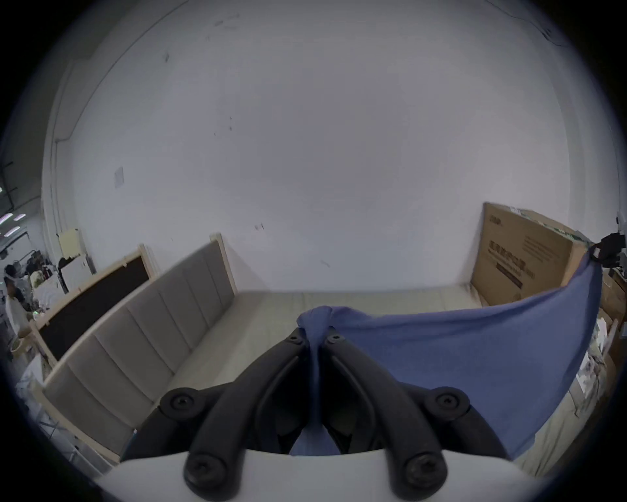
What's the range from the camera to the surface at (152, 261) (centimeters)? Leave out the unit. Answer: 116.2
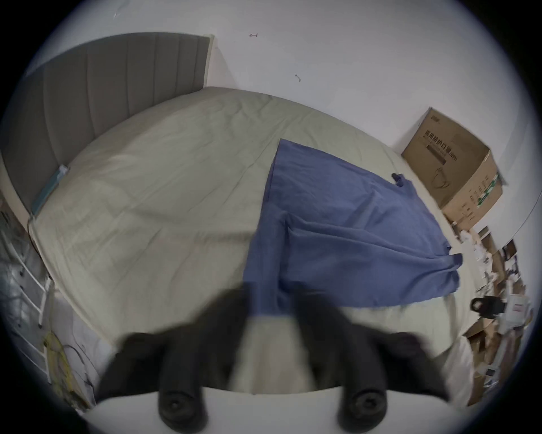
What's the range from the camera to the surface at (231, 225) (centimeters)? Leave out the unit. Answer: 20.1
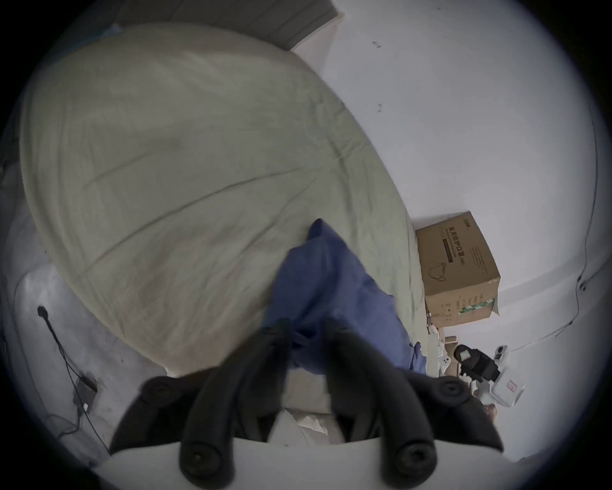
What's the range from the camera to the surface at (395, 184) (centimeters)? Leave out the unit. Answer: 108.8
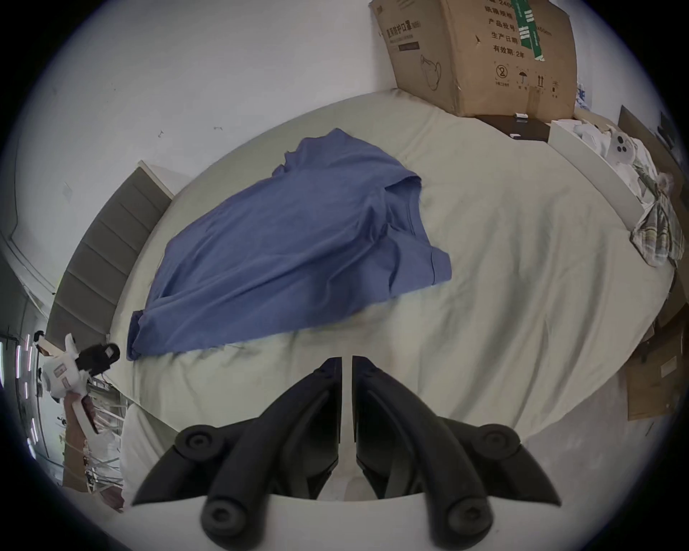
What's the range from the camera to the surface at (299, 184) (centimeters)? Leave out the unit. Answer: 34.0
